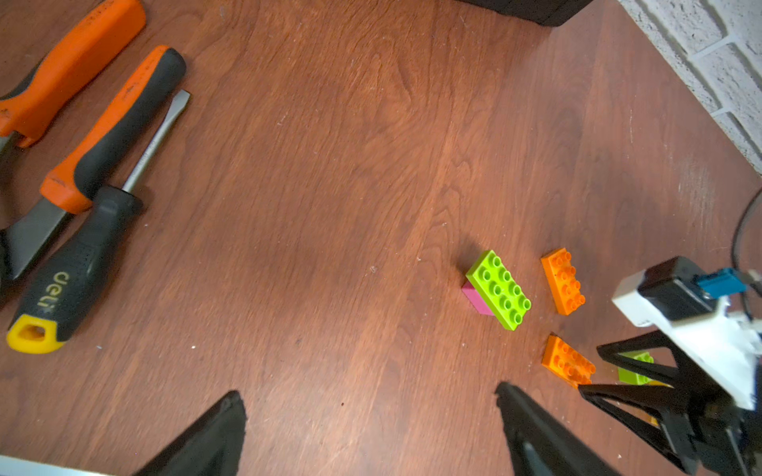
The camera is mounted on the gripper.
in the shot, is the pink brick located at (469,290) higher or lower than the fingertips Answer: higher
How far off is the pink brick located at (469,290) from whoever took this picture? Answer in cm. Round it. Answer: 24
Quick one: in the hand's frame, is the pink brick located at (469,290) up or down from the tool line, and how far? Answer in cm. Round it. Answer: 6 down
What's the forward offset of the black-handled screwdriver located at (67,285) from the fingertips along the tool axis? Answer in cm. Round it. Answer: 5
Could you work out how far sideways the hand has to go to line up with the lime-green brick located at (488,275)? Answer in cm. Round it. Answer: 10 to the right
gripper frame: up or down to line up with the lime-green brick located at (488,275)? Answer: down
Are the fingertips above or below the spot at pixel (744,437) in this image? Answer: above
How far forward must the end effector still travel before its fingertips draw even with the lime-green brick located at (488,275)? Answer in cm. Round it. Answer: 13
